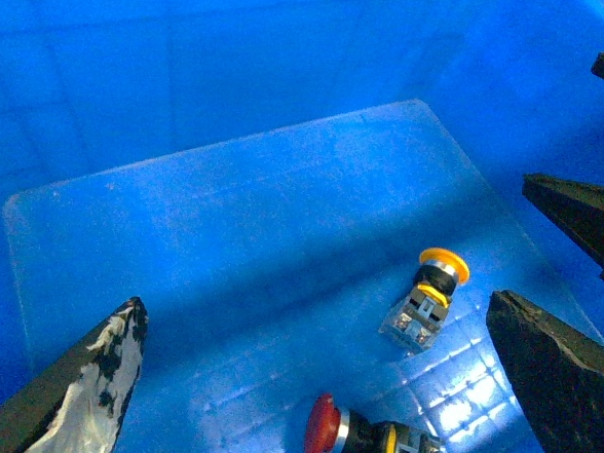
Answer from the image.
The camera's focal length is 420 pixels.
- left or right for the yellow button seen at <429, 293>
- Right!
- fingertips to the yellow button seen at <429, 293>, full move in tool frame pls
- Shift 9.3cm right, 12.4cm down and 14.8cm forward.
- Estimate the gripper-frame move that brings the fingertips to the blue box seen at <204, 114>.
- Move the gripper 6.9cm left, 2.3cm down and 23.5cm forward.
